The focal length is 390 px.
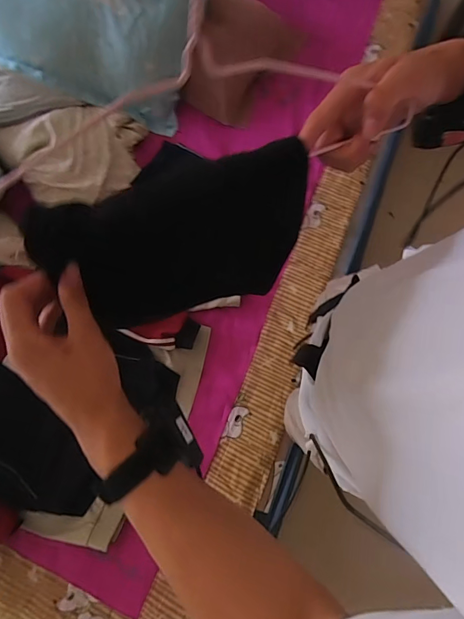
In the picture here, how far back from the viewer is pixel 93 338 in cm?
33.1

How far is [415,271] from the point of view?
370mm

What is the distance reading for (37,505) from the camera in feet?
2.954

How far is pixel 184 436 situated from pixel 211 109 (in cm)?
109.8

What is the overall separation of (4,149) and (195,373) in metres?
0.808

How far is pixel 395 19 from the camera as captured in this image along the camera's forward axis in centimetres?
130.5

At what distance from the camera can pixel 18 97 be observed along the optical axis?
1.047m

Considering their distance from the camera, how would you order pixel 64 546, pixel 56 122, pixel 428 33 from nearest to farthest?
pixel 64 546 < pixel 56 122 < pixel 428 33

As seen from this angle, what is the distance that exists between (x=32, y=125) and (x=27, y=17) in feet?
0.969

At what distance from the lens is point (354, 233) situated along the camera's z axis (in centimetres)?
113.5

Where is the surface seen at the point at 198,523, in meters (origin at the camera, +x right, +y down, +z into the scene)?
(-0.025, 0.163, 0.306)

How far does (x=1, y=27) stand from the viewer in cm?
106.7

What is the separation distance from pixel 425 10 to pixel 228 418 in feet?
5.030

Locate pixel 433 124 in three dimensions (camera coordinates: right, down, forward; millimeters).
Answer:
(205, -188, 388)

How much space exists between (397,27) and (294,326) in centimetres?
111.6

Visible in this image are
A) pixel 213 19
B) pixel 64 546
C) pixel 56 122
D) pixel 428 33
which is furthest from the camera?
pixel 428 33

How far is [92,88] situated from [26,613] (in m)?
1.347

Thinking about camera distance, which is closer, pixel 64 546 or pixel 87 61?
pixel 64 546

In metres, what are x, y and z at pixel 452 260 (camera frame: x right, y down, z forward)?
(0.182, -0.041, 0.320)

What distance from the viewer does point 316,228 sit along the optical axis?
113.5 cm

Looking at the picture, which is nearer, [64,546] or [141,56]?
[64,546]

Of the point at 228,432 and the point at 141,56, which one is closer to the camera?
the point at 228,432

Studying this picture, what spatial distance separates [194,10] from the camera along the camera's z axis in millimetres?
208
